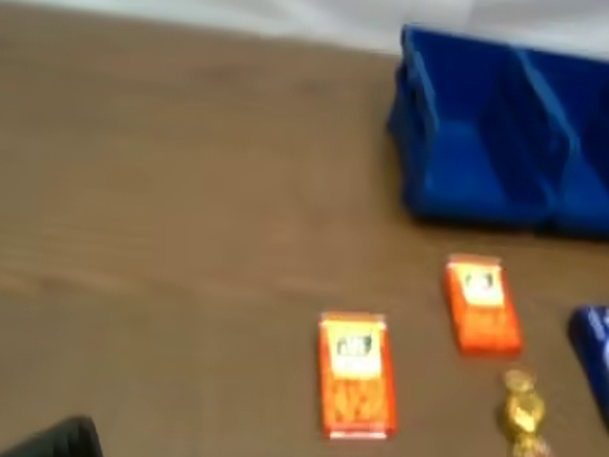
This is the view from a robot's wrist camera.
<question>Give your best guess for how wide the orange box near column 356, row 355 is.
a) 1.5 centimetres
b) 2.2 centimetres
c) 3.2 centimetres
d) 4.8 centimetres</question>
<answer>d</answer>
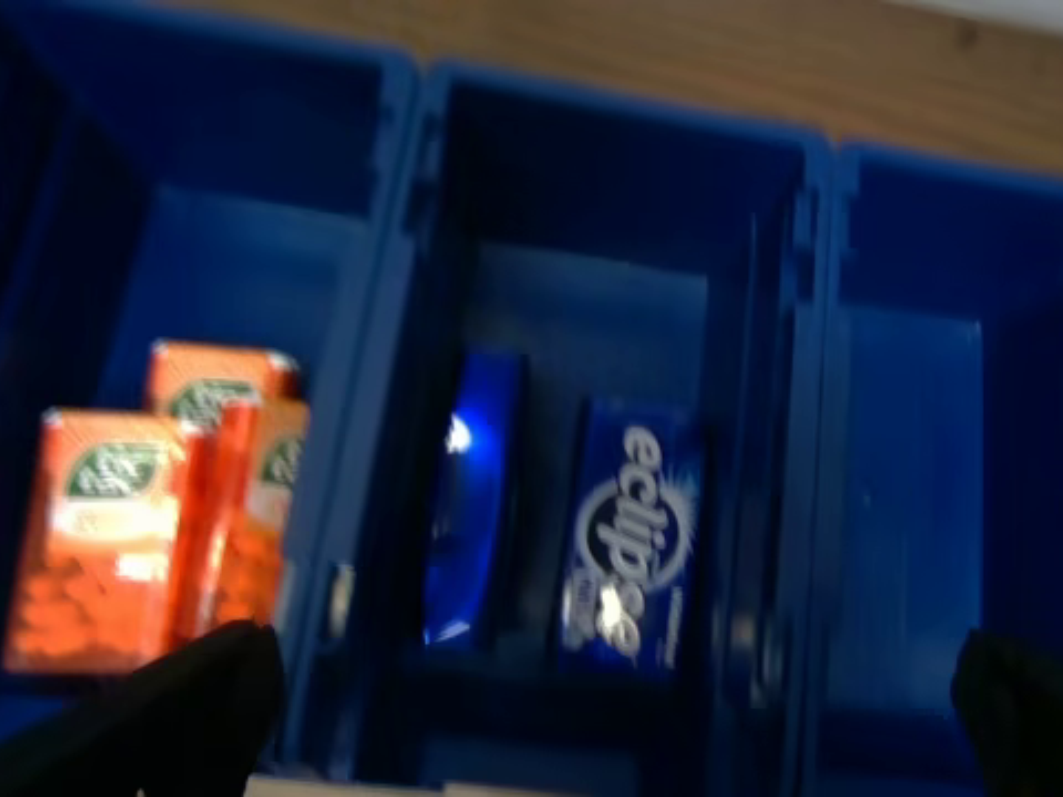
<question>Give your best guess for how wide the dark blue mint box near column 632, row 541 is.
a) 1.8 centimetres
b) 3.6 centimetres</question>
<answer>b</answer>
